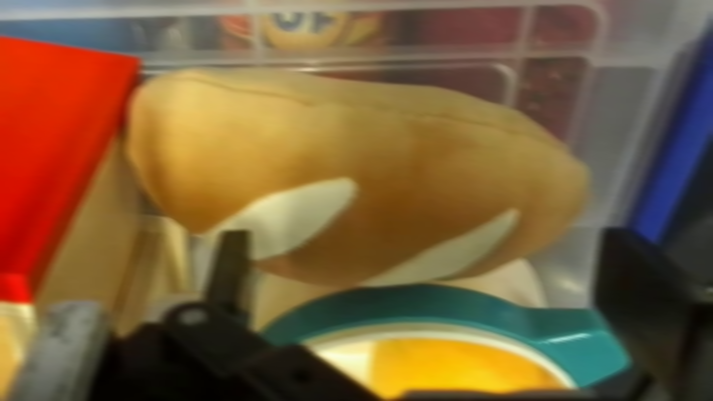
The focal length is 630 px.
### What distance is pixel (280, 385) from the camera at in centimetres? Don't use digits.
nine centimetres

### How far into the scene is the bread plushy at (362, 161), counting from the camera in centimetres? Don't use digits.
sixteen centimetres

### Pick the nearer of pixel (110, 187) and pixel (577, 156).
pixel (110, 187)

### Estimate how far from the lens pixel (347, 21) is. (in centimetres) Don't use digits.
twenty centimetres

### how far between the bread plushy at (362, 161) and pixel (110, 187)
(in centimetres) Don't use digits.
seven centimetres

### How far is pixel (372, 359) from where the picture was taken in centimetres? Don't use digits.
twenty-seven centimetres

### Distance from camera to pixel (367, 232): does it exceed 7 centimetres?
yes

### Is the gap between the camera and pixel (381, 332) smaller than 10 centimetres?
no

